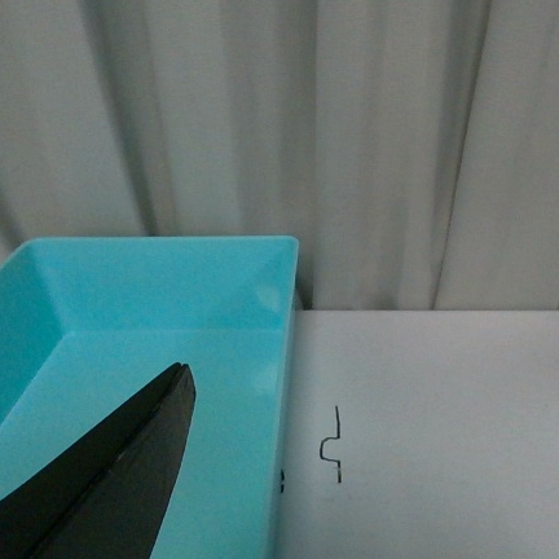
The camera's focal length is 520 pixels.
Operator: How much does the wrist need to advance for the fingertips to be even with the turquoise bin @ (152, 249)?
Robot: 0.320 metres or so.
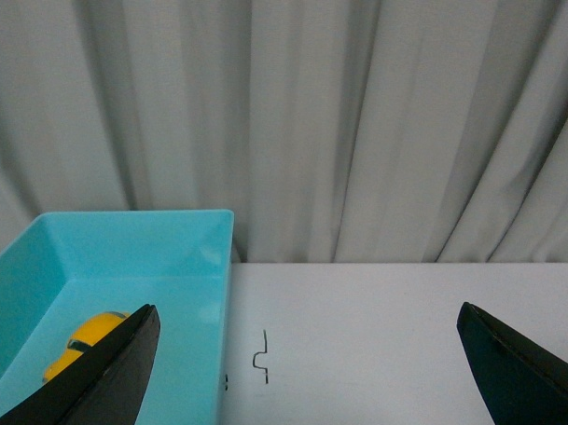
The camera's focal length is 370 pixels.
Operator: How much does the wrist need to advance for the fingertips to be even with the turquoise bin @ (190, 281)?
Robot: 0.321 metres or so.
